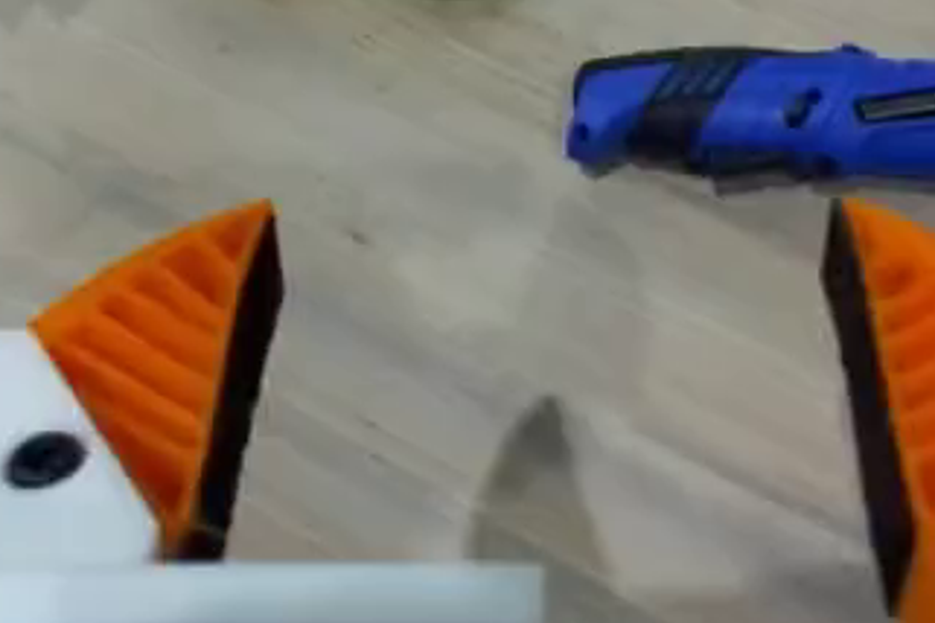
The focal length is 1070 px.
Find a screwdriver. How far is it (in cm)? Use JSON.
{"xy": [837, 123], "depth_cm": 39.4}
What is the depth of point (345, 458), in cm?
41.9
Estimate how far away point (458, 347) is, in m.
0.426
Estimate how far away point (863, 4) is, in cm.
45.0
